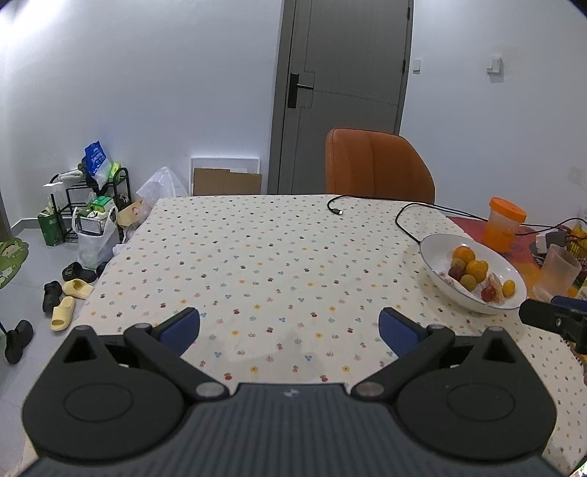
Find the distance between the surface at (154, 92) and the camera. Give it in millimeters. I'd estimate 1392 millimeters.
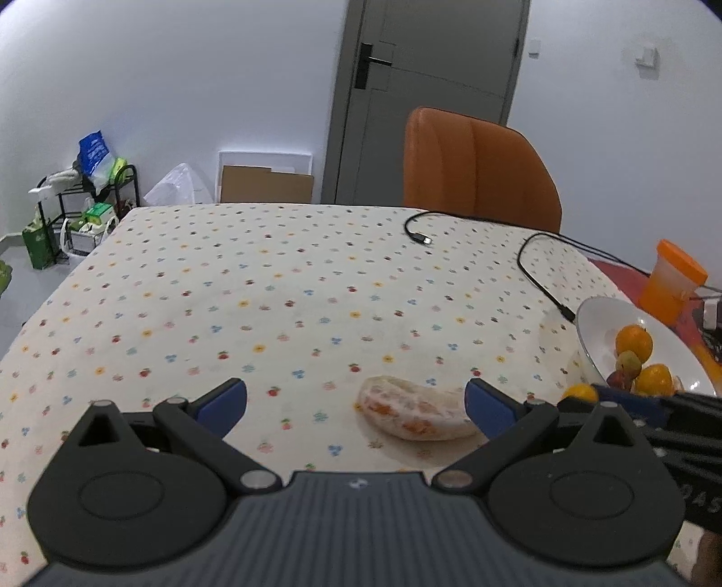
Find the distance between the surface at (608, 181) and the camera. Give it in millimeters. I'd estimate 871 millimeters.
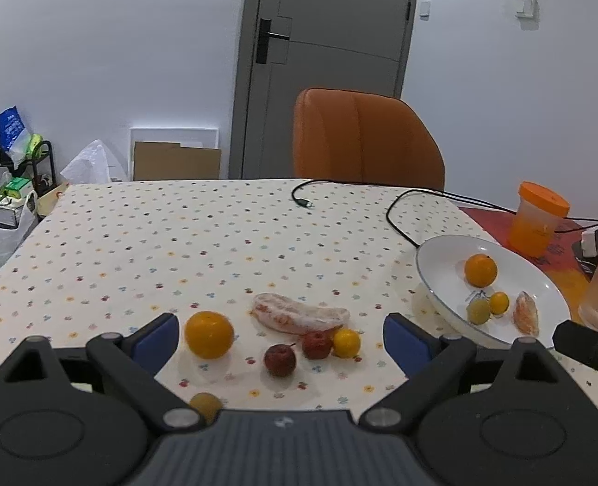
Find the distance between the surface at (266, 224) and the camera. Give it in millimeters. I'd estimate 459 millimeters.
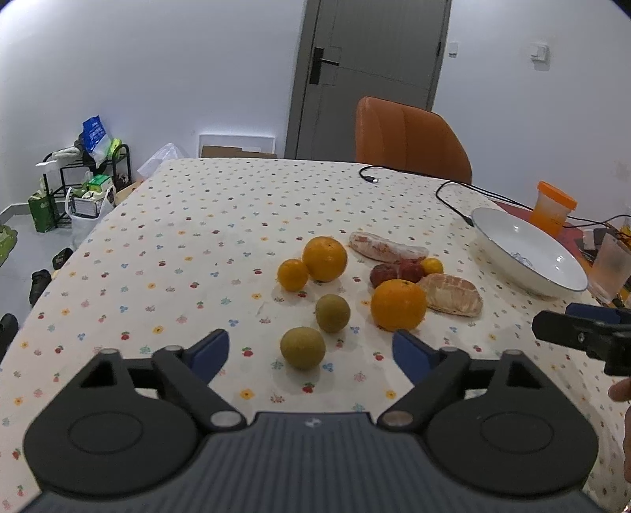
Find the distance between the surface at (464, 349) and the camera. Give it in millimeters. I'd estimate 209 millimeters.
